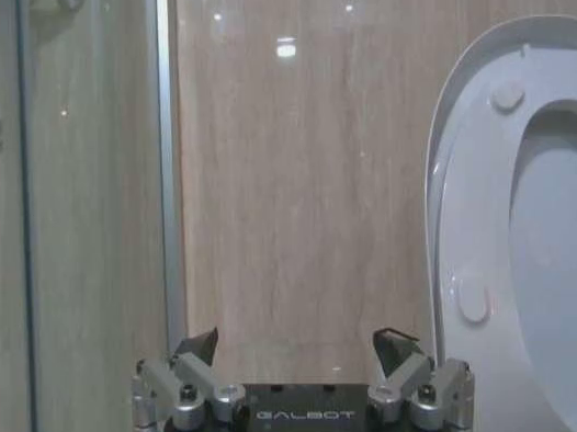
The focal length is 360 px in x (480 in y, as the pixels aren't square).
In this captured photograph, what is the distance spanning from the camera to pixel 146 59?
0.693m

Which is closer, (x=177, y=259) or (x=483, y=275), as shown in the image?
(x=483, y=275)

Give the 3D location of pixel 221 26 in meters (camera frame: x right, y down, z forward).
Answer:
(-0.146, -0.302, 0.767)

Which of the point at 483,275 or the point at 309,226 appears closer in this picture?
the point at 483,275

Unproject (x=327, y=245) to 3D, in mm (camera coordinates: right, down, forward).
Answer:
(75, 44, 700)

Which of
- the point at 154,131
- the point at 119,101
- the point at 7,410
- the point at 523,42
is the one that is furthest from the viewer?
the point at 154,131

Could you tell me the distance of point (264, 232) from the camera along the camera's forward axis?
0.714 m

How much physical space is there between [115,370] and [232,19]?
0.567 m

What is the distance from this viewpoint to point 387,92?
2.375 ft

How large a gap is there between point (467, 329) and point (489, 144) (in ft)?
0.593

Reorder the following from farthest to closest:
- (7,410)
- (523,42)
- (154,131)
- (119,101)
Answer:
(154,131)
(119,101)
(523,42)
(7,410)

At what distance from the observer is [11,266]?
0.364 m

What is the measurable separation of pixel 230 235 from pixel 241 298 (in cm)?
9.8

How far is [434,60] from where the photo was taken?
72.1 centimetres

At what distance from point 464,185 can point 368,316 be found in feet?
1.014

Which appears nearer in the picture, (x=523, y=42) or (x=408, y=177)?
(x=523, y=42)

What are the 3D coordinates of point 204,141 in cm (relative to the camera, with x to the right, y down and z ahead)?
(-17.6, -11.5, 74.3)

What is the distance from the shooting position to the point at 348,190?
0.709m

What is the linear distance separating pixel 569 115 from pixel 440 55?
304 millimetres

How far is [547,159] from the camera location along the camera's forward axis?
470 millimetres

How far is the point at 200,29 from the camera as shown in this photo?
769mm

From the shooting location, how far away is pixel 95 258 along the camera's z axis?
1.751 feet

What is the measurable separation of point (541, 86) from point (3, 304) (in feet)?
2.124
